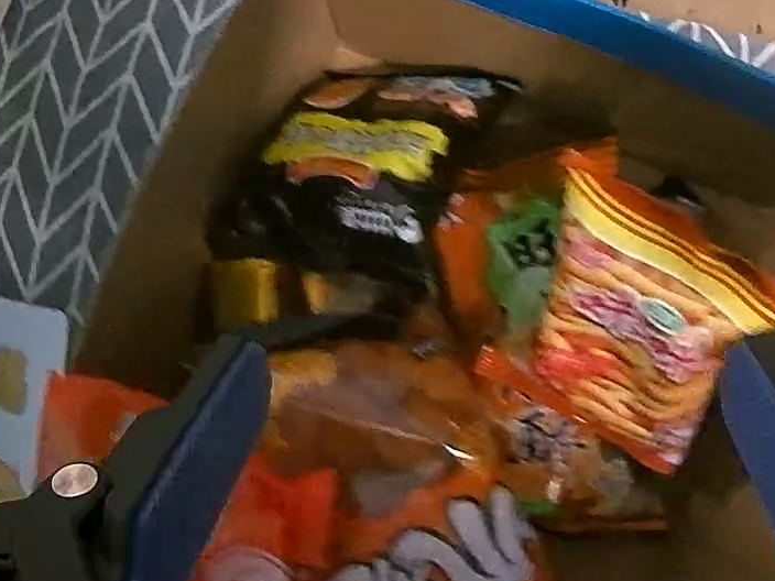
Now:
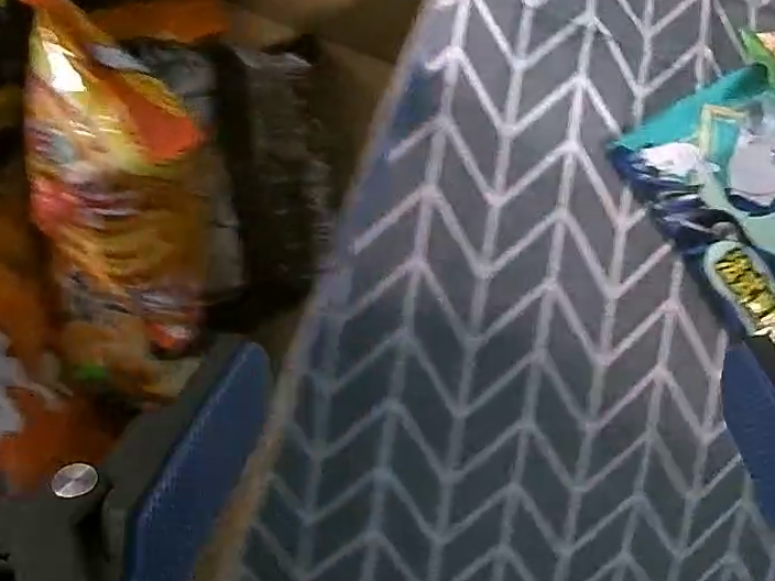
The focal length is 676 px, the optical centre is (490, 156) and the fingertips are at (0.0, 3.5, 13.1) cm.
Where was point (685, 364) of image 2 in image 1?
out of view
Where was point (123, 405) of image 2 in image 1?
[561, 532]
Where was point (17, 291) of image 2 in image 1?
[489, 444]
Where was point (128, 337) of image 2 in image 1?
[580, 469]
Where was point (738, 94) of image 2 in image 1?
out of view
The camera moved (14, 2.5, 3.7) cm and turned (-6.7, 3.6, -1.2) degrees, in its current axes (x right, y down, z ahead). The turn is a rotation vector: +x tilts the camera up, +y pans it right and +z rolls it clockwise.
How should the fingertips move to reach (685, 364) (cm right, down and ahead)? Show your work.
Match in image 1: out of view, so can't triangulate
Depth ~ 27.1 cm
Right of the camera ~ 8.3 cm
Down from the camera ~ 8.9 cm
From the fingertips = (right, down, depth) - fingertips = (8.3, 8.9, 27.1) - (0.0, 3.5, 13.1) = (8.3, 5.4, 14.0) cm
Between the fingers? no
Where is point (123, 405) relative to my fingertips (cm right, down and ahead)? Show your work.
Match in image 1: (561, 532)
Lens distortion: too large to triangulate
Depth ~ 20.8 cm
Right of the camera ~ -13.4 cm
Down from the camera ~ 9.1 cm
From the fingertips = (right, down, depth) - fingertips = (-13.4, 9.1, 20.8) - (0.0, 3.5, 13.1) = (-13.4, 5.6, 7.7) cm
Between the fingers? no
